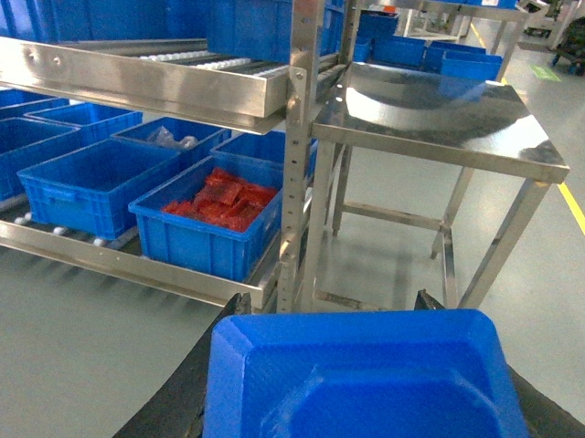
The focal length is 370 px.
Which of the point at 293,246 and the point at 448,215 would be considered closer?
the point at 293,246

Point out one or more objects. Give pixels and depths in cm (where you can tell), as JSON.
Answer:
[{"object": "upright post", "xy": [296, 155], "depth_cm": 85.2}, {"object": "bottom shelf", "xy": [119, 260], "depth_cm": 105.0}, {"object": "bench leg", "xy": [320, 228]}]

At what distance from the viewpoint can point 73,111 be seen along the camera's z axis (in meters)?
1.80

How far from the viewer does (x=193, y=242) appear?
97.6 cm

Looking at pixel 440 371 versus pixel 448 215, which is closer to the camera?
pixel 440 371

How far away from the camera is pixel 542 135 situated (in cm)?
87.9

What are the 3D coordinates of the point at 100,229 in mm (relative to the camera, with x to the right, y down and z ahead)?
(-598, 3, 1095)

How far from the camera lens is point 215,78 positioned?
2.147 feet

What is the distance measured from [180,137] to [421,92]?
4.046ft

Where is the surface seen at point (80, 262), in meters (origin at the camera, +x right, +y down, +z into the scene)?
(-0.660, 0.103, 1.102)

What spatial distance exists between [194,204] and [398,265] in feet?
3.02

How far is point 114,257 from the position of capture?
3.441 ft

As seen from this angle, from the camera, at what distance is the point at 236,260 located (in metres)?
0.97

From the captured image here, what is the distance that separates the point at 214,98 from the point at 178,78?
7.5 cm

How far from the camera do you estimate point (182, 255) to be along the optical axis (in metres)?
1.01

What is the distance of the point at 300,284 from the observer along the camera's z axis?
4.058ft

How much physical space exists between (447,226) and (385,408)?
1.61 m

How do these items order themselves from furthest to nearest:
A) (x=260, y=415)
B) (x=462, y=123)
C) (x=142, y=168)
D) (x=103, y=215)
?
(x=142, y=168) → (x=103, y=215) → (x=462, y=123) → (x=260, y=415)
